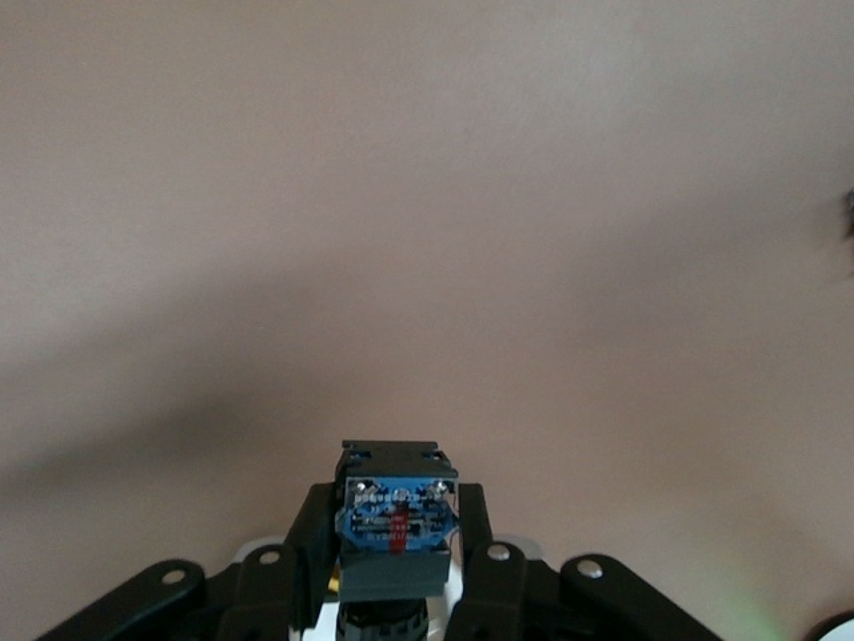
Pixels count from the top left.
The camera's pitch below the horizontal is 74°.
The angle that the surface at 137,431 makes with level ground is 0°.
